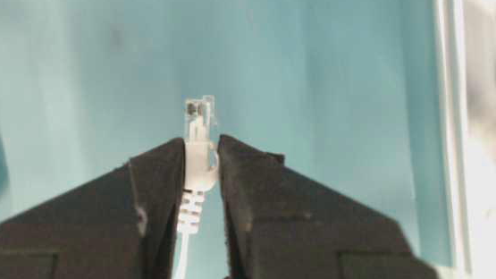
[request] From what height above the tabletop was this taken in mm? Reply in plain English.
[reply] The lens's height over the tabletop is 222 millimeters.
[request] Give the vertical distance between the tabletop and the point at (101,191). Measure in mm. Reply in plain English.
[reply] The point at (101,191) is 143 millimeters above the tabletop.
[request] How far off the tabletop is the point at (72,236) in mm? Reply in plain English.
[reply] The point at (72,236) is 161 millimeters above the tabletop.
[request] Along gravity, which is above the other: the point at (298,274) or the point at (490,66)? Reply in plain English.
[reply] The one that's higher is the point at (298,274).
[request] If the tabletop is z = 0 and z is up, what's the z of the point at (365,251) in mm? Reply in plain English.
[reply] Relative to the tabletop, the height of the point at (365,251) is 158 millimeters.
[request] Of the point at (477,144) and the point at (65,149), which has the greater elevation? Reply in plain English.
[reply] The one that's higher is the point at (477,144).
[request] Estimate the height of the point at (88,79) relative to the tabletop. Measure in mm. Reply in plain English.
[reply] Relative to the tabletop, the height of the point at (88,79) is 0 millimeters.
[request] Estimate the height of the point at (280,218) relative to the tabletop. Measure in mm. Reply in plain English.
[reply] Measured up from the tabletop, the point at (280,218) is at 151 millimeters.
